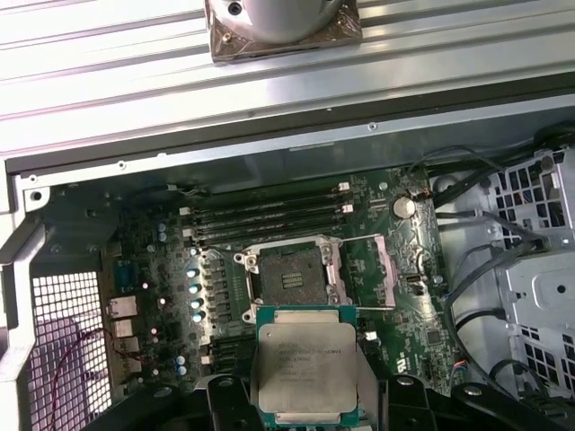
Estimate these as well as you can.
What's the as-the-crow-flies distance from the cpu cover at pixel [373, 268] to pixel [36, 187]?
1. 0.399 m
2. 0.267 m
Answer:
2
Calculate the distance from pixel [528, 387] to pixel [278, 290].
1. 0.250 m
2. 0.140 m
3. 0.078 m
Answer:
1
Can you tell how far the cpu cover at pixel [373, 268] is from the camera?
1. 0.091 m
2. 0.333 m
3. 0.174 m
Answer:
2
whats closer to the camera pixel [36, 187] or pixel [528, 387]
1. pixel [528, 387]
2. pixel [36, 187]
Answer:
2
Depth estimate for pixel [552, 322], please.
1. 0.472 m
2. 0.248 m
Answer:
2
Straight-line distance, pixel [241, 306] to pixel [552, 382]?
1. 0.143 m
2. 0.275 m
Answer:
2
